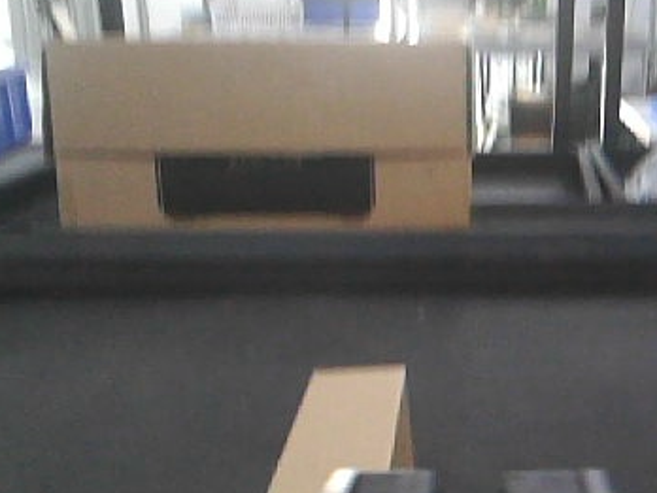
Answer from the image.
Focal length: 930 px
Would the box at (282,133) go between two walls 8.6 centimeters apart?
no
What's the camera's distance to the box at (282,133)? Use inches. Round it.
Approximately 41 inches.
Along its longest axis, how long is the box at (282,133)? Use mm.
Estimated 465 millimeters.
